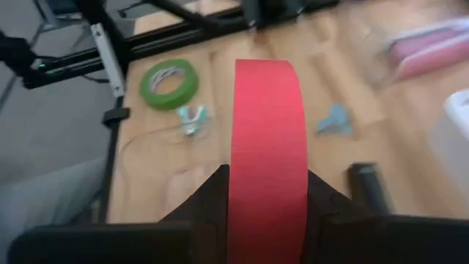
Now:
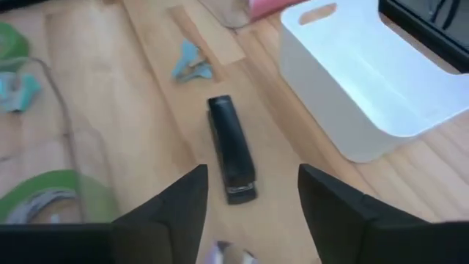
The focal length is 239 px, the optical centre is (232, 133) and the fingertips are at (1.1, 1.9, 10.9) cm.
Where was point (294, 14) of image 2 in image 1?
[461, 98]
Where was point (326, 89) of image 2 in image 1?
out of view
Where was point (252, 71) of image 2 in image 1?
[393, 133]
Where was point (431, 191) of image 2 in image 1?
out of view
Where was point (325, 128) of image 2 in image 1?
out of view
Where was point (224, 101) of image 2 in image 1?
[369, 171]
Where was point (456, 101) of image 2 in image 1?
out of view
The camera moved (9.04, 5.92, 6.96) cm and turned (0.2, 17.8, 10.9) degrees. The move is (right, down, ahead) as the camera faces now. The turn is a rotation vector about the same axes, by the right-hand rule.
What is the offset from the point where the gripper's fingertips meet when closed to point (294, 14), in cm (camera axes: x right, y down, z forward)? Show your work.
Match in image 1: (461, 98)
Lens distortion: small
Without the rotation = (461, 98) rotated by (-0.2, -17.8, -10.9) degrees = (341, 77)
Parallax in y = 77 - 14 = 63 px
Pixels from centre = 77 - 133 = -56 px
Depth = (focal length × move down - pixels from centre × move ahead) / parallax = (239 × 5.92 - (-56) × 6.96) / 63 = (1414.88 - (-389.76)) / 63 = 1804.64 / 63 = 28.6 cm
Right of the camera ≈ 7.5 cm
Down from the camera ≈ -14.4 cm
From the fingertips = (right, down, depth) - fingertips = (7.5, -14.4, 28.6) - (1.1, 1.9, 10.9) = (6.4, -16.3, 17.7) cm
Is that point where the fingertips would close? no
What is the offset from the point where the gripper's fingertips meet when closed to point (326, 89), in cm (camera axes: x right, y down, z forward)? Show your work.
Match in image 1: out of view, so can't triangulate
Depth by eye ≈ 24.7 cm
Right of the camera = (x - centre x) × depth / focal length = (326 - 232) × 24.7 / 239 = 9.7 cm
Down from the camera = (y - centre y) × depth / focal length = (89 - 133) × 24.7 / 239 = -4.5 cm
From the fingertips = (right, down, depth) - fingertips = (9.7, -4.5, 24.7) - (1.1, 1.9, 10.9) = (8.6, -6.4, 13.8) cm
Is that point where the fingertips would close? no
